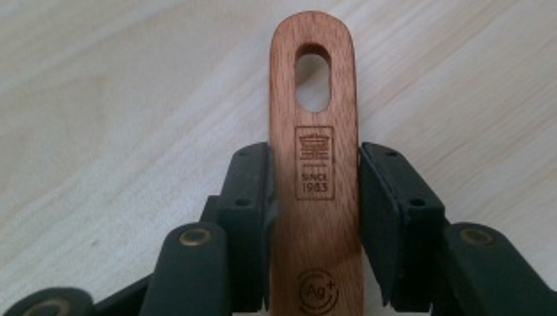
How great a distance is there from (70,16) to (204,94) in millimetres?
55

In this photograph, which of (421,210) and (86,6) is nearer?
(421,210)

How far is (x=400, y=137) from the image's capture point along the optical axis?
124 millimetres

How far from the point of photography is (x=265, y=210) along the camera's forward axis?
7.7 centimetres

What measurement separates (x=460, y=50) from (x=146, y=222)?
118 millimetres

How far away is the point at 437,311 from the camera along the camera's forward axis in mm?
73

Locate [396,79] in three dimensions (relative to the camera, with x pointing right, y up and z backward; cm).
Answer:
(3.9, 2.6, -12.8)

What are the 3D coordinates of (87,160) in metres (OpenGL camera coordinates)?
(-0.061, -0.001, -0.122)

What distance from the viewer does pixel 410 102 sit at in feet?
0.415

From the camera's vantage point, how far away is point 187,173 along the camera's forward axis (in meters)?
0.122

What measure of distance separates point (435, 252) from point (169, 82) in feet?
0.312

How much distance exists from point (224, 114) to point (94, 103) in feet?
0.140

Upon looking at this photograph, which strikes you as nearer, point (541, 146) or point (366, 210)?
point (366, 210)

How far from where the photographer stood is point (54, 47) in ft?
0.422

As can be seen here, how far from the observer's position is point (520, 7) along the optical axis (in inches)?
5.22

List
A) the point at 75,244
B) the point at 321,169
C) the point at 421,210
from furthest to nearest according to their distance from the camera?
the point at 75,244
the point at 321,169
the point at 421,210

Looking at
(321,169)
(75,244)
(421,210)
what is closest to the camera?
(421,210)

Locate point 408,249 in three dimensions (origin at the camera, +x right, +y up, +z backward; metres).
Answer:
(0.025, -0.017, -0.073)

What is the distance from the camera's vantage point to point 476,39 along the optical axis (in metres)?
0.130

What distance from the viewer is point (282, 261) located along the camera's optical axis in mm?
91

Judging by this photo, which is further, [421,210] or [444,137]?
[444,137]

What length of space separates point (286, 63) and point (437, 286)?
0.062m
